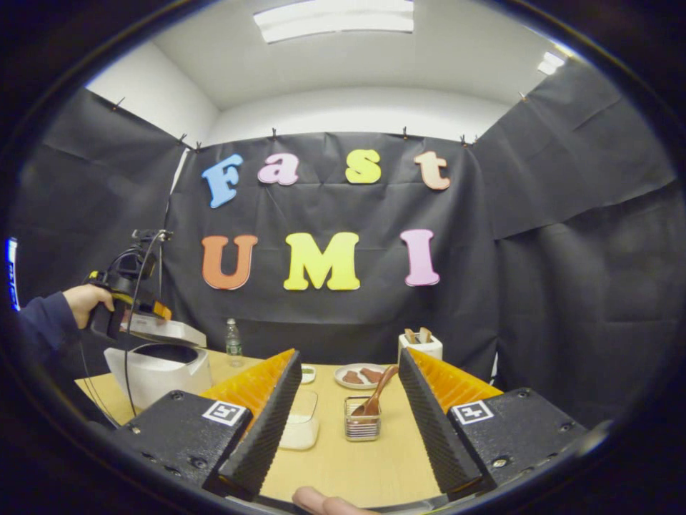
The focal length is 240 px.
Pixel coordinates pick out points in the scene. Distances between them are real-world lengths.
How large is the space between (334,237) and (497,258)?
87.9 cm

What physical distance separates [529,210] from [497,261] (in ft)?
1.199

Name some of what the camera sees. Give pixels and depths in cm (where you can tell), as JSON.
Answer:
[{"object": "spoon", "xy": [376, 393], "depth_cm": 41.1}, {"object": "chopstick holder", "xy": [361, 418], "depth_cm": 33.8}, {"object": "cooker", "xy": [158, 368]}, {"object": "clear box", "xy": [301, 421]}]

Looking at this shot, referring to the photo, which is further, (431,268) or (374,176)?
(374,176)

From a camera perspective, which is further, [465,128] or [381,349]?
[465,128]

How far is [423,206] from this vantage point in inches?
44.78

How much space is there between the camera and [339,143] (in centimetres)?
121.5

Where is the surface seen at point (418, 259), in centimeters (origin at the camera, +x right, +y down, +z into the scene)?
(36.4, 0.9, 106.0)

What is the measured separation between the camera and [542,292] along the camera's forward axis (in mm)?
693

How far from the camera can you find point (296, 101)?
1.498 meters

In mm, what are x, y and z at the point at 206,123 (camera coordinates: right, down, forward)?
(-1298, -1446, 1501)

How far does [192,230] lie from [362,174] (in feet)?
3.270

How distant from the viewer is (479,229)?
106.6 cm

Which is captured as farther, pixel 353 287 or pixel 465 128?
pixel 465 128

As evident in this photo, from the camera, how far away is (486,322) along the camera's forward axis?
959 mm

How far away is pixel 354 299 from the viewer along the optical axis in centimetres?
105.0

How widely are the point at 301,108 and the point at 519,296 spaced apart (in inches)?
82.77

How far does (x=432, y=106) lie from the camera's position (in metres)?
1.463
